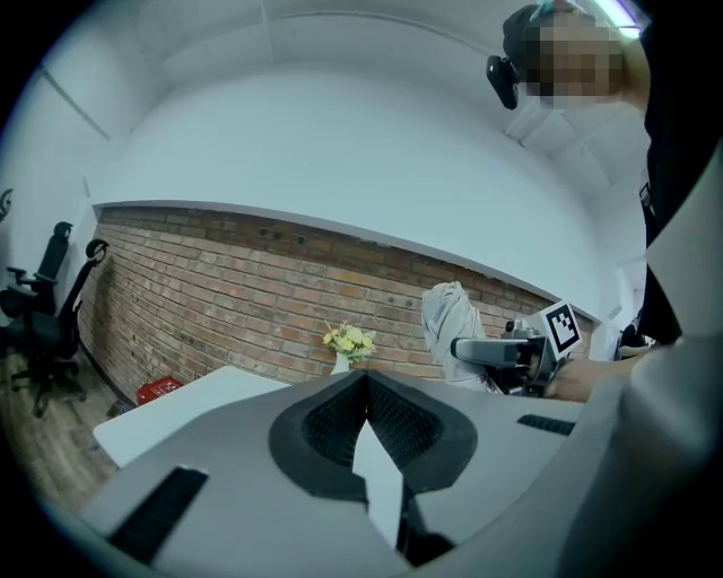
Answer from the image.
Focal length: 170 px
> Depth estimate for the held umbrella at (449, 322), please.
7.7 inches
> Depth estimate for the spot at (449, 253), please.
25.6 inches
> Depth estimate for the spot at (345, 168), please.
24.5 inches
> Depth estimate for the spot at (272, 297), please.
26.2 inches
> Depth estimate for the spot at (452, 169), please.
27.6 inches
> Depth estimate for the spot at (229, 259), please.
25.8 inches
